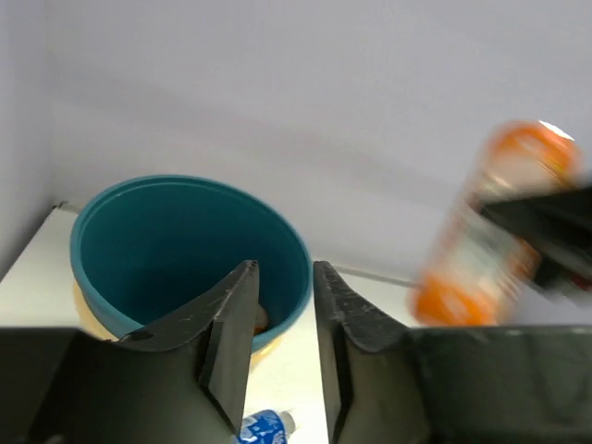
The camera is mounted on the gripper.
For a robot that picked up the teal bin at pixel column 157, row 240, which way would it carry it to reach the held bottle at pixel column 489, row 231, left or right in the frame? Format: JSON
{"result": "right"}

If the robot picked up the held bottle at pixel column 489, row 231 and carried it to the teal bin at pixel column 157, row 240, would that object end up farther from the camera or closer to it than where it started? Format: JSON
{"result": "farther"}

